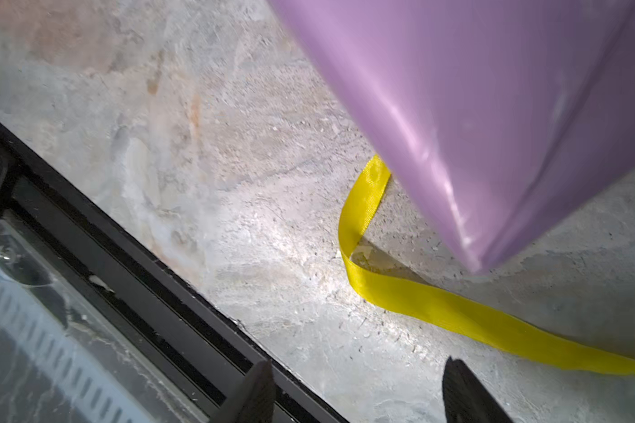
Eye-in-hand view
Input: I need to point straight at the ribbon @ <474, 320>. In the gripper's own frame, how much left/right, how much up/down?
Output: right: 65mm, then down: 40mm
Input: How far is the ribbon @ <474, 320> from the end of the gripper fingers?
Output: 97mm
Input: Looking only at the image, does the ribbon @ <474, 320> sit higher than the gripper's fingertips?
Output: yes
